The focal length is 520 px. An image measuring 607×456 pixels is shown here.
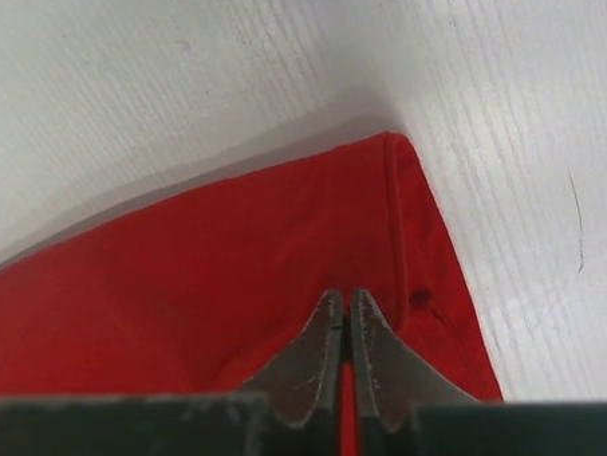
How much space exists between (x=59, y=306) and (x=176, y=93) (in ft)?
0.357

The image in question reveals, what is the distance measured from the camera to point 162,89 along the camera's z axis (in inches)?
8.08

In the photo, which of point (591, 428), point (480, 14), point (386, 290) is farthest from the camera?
point (386, 290)

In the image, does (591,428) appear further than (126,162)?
No

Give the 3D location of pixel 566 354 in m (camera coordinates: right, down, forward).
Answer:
(0.132, 0.063, 0.248)

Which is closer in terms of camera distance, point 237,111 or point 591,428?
point 591,428

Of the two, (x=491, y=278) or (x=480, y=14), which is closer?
(x=480, y=14)

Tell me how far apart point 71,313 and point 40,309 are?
1.5 centimetres

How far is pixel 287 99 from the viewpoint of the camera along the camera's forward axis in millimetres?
201

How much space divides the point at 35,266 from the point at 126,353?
5.4 cm

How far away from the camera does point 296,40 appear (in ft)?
0.624

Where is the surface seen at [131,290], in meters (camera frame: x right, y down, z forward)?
(-0.073, 0.027, 0.230)

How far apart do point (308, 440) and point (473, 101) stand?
0.175 meters

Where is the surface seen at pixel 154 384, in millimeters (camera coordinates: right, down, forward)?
(-67, 71, 242)

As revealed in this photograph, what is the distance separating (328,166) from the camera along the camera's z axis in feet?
0.667

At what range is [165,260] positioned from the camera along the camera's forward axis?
0.224 metres

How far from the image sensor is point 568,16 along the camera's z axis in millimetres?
175

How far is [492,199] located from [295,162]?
83 mm

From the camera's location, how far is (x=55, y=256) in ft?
0.761

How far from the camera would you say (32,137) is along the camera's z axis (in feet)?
0.732

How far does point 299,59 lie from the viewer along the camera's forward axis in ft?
0.634

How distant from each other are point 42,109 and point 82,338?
0.326 ft

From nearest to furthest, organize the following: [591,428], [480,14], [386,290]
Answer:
[591,428] → [480,14] → [386,290]
